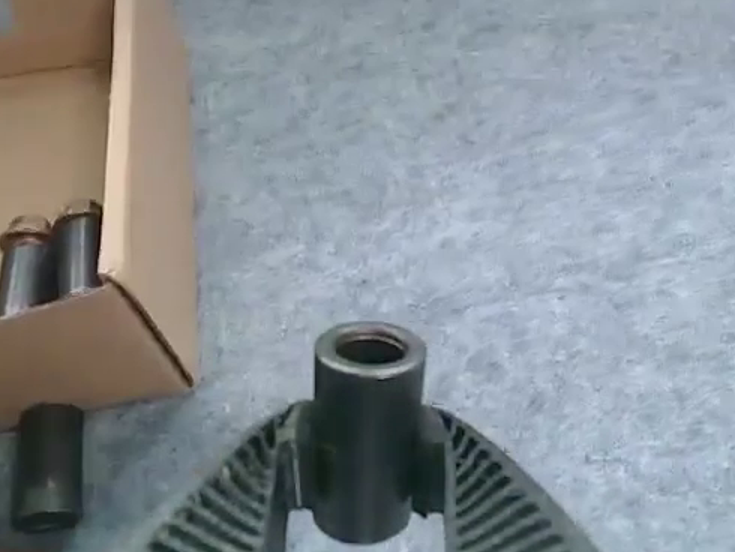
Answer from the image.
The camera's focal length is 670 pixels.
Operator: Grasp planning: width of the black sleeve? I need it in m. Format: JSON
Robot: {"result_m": 0.025}
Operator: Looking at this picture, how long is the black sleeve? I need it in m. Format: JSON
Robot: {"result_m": 0.039}
